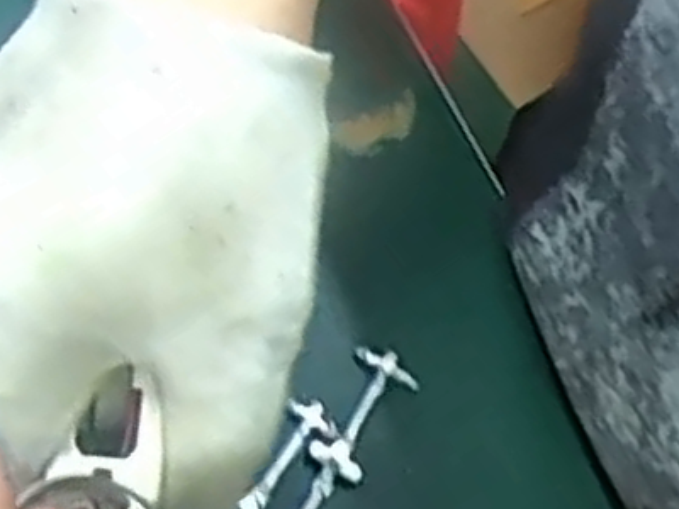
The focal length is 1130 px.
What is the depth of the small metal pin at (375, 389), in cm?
31.3
